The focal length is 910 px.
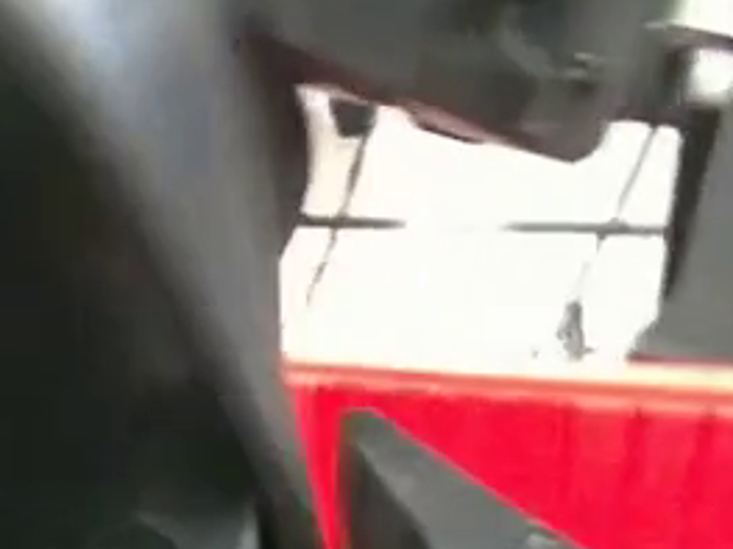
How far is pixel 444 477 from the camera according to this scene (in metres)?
0.087

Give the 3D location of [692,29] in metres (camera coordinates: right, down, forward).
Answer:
(0.056, -0.043, 0.167)

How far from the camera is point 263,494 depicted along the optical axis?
8.2cm

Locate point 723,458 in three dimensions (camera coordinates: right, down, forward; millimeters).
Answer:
(165, 87, 453)

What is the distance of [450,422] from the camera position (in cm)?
47.2

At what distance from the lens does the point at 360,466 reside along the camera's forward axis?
0.092 m

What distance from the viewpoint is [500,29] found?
0.500 ft

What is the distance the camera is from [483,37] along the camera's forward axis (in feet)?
0.493

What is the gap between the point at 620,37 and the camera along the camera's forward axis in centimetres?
16.0

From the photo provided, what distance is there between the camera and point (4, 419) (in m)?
0.126

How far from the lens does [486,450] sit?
1.565 ft
